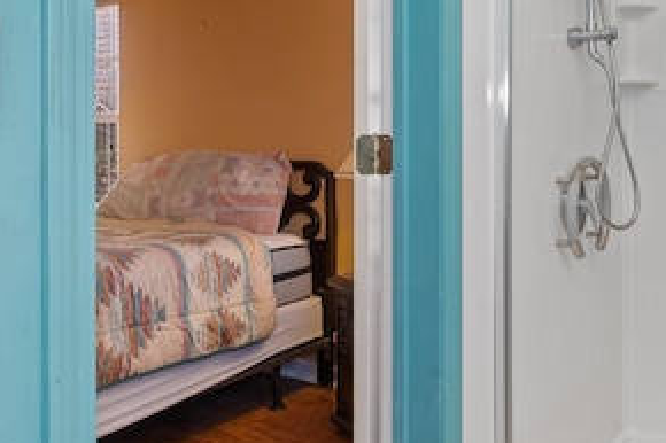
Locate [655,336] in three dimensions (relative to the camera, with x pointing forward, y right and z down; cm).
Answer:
(236, 118, 43)

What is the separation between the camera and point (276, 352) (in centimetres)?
310

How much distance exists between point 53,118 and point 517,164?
1151 millimetres

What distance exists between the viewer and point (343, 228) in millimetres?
3505

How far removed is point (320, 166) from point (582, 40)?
1851 millimetres

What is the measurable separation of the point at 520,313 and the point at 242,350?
1505 millimetres

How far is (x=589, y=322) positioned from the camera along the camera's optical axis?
6.99 feet

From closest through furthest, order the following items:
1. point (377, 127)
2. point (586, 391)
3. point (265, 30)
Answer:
point (377, 127), point (586, 391), point (265, 30)

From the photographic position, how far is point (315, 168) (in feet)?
11.7

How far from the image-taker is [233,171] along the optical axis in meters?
3.51

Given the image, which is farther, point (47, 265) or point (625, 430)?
point (625, 430)

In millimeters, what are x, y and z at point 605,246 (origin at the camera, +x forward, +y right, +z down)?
(2123, 894, 87)

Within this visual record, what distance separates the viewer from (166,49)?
4.36 metres

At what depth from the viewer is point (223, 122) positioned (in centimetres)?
407

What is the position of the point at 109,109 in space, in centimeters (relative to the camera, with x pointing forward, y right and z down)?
(477, -140, -75)

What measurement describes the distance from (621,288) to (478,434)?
1087 millimetres

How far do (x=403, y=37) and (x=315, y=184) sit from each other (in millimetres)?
2157

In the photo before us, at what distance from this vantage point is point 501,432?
165 cm

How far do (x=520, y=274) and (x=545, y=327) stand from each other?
0.80ft

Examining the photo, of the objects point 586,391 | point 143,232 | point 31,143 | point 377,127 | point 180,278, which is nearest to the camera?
point 31,143

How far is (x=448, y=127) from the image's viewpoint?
1.40 m

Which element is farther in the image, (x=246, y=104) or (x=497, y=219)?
(x=246, y=104)

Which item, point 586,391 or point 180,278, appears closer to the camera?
point 586,391
